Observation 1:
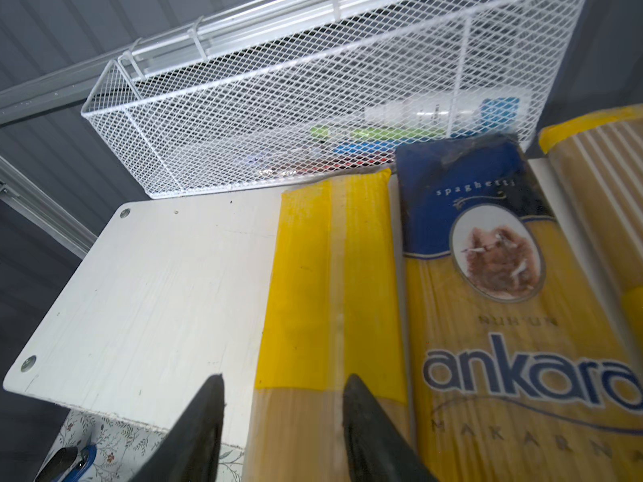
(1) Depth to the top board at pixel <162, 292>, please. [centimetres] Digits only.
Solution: 22
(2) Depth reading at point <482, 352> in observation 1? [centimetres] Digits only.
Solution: 13
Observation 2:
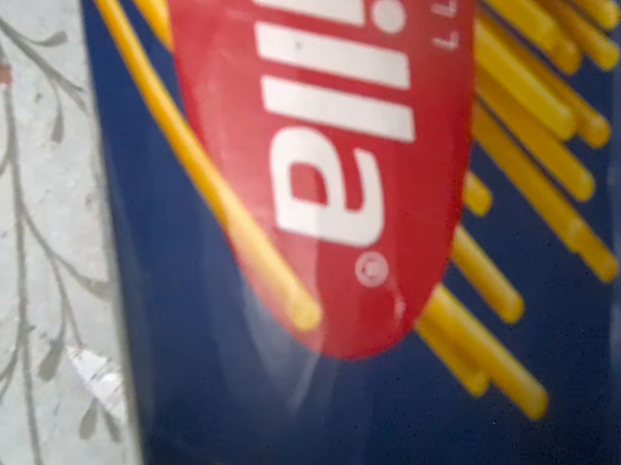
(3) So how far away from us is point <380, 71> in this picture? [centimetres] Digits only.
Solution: 7
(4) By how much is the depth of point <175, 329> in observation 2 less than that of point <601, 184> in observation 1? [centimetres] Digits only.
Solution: 10
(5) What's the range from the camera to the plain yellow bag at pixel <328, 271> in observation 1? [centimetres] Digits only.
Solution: 17
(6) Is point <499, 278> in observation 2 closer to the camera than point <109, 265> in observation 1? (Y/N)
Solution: Y
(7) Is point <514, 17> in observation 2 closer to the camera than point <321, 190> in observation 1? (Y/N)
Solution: Y
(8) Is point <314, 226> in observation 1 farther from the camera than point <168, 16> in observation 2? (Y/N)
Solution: Y
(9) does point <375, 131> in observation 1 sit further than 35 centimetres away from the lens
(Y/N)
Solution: N
